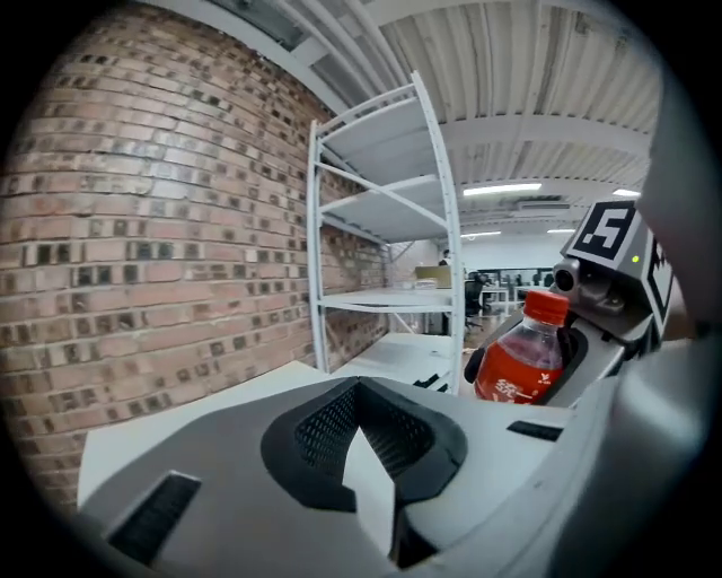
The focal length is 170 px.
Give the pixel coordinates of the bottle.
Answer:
[524, 365]

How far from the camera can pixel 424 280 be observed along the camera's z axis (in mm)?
913

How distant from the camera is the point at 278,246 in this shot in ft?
2.126

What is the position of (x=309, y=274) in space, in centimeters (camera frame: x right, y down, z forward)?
(-22.5, -5.5, 74.5)

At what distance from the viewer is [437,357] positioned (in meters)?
0.956

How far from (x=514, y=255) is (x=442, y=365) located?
5064 mm

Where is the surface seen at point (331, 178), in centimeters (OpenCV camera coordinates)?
(-17.3, -65.2, 92.0)

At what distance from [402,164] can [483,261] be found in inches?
190.13

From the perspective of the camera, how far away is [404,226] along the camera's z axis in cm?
100.6

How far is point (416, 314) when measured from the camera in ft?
8.419

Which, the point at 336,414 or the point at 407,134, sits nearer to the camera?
the point at 336,414

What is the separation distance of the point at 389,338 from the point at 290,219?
1139 mm

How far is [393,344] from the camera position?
122.9 cm

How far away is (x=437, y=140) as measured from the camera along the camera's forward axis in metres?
0.423

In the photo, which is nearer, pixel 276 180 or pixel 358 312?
pixel 276 180

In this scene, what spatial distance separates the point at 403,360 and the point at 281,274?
2.692 ft

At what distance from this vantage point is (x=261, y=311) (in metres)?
0.583

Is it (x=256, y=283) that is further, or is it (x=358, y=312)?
(x=358, y=312)
